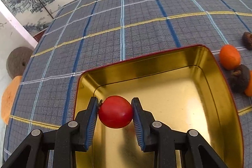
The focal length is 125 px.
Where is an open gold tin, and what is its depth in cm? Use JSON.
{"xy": [212, 73], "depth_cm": 11.7}
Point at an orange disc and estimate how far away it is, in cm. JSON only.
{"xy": [10, 99], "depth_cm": 57.3}
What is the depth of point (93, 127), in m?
0.084
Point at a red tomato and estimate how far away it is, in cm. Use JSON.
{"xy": [115, 111], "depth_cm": 9.6}
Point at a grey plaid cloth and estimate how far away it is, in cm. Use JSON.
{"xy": [133, 16], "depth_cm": 28.6}
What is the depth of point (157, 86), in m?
0.170
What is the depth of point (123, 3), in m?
0.345
